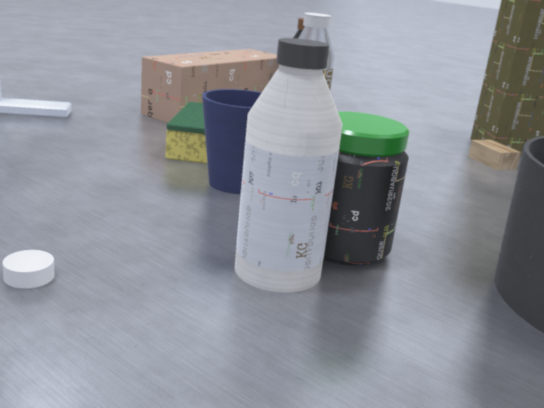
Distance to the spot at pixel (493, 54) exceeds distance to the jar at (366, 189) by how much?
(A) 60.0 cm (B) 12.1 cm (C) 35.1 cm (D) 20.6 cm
(C) 35.1 cm
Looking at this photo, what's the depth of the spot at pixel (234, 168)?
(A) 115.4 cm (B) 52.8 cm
(B) 52.8 cm
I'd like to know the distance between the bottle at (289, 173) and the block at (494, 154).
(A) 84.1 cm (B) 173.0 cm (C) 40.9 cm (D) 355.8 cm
(C) 40.9 cm
